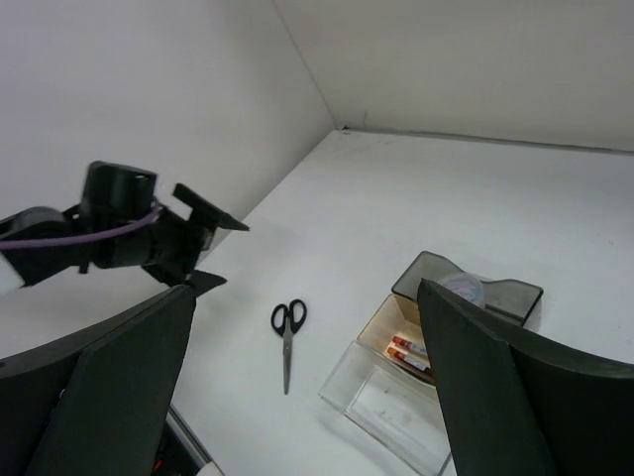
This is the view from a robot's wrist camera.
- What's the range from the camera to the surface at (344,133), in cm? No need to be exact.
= 98
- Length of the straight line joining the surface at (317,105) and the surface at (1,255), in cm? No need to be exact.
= 81
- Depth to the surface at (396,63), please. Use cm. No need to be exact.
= 77
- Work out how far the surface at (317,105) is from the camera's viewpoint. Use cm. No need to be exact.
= 102
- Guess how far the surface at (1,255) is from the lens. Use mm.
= 364
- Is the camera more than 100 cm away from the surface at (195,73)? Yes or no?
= No.
